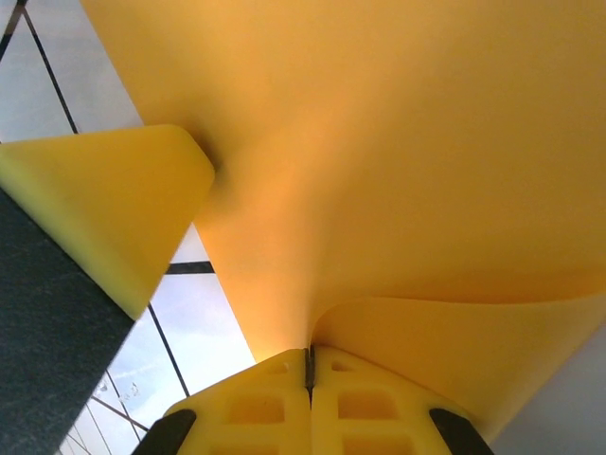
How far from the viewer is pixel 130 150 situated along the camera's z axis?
0.231 feet

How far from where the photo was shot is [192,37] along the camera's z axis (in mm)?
82

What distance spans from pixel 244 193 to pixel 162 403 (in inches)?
5.66

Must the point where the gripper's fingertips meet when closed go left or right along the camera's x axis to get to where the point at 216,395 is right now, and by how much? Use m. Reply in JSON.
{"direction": "left", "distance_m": 0.018}

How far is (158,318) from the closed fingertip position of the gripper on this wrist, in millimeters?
81

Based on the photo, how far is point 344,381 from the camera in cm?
7.3

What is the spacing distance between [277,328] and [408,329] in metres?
0.040

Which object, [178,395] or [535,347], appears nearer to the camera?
[535,347]

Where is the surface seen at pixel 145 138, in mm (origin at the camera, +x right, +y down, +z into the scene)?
(-31, -19, 74)

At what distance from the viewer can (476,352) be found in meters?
0.063

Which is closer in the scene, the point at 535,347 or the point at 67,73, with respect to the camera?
the point at 535,347

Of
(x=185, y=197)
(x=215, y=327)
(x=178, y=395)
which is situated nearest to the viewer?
(x=185, y=197)

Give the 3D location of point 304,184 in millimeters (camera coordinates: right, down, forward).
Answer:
(0, -10, 77)

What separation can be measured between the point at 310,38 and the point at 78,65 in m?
0.092

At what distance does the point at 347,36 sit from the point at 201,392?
0.068 meters

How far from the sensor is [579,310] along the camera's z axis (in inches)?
2.03

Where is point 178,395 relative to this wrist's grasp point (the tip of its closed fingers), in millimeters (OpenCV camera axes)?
(-57, 38, 71)

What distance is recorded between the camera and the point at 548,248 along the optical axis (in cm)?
5.2

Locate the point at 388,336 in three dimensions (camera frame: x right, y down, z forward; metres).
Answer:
(0.017, 0.021, 0.073)

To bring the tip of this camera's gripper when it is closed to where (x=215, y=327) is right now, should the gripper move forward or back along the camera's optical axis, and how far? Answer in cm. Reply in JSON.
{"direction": "forward", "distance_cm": 2.9}

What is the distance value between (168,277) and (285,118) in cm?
8.1

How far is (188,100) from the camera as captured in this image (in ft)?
0.296

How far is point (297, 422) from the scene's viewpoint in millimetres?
60

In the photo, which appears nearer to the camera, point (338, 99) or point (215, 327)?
point (338, 99)

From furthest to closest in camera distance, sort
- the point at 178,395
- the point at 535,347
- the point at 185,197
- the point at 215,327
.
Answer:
1. the point at 178,395
2. the point at 215,327
3. the point at 185,197
4. the point at 535,347

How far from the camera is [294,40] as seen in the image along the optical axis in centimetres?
6.6

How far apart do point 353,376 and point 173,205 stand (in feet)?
0.162
